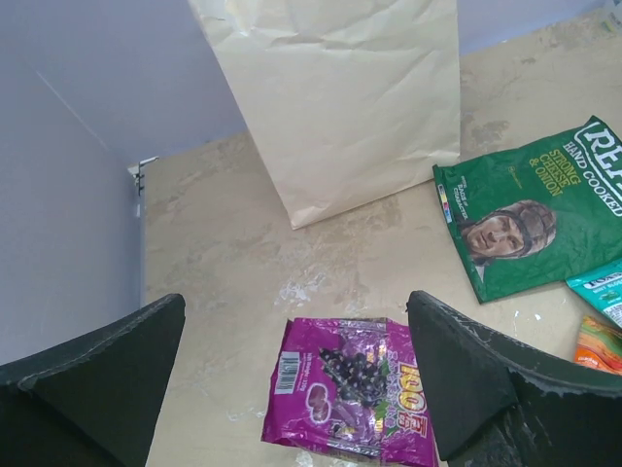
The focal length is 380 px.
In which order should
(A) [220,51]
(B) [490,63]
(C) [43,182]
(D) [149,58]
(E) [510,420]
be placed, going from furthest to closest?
(B) [490,63] > (D) [149,58] > (C) [43,182] > (A) [220,51] > (E) [510,420]

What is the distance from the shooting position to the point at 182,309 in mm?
148

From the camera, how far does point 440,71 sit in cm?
42.2

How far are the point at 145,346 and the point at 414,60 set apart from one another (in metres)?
0.393

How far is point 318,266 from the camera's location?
520 mm

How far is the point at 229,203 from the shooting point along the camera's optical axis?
2.001 ft

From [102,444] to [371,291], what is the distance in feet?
1.366

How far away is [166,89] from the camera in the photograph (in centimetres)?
61.5

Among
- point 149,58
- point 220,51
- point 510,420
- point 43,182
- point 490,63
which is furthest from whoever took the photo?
point 490,63

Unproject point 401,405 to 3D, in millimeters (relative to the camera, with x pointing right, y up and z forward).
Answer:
(83, -162, 363)

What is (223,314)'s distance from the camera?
51.2cm

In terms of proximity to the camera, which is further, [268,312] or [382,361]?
[268,312]

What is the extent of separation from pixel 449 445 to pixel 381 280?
38.8cm

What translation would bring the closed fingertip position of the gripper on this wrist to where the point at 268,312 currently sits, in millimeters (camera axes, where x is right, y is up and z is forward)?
(-54, -75, 352)

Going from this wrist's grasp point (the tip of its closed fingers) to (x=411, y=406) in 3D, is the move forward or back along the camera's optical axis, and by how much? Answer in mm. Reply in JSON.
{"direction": "forward", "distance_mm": 212}

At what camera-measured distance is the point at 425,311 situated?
0.419 ft

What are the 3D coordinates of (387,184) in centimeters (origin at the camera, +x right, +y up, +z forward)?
(10.0, 7.3, 52.8)

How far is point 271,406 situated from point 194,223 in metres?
0.328

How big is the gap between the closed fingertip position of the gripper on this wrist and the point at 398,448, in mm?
271

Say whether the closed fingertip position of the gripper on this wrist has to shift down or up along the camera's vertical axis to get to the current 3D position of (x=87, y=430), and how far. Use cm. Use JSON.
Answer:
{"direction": "down", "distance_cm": 1.8}

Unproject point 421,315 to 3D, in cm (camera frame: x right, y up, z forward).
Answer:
(3.7, -2.7, 13.1)

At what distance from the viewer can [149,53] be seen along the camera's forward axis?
0.565m

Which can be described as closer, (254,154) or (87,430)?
(87,430)

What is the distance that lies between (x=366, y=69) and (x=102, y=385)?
379 millimetres

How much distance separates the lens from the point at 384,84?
0.407 m

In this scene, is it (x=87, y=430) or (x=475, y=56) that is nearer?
(x=87, y=430)

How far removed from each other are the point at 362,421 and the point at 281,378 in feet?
0.313
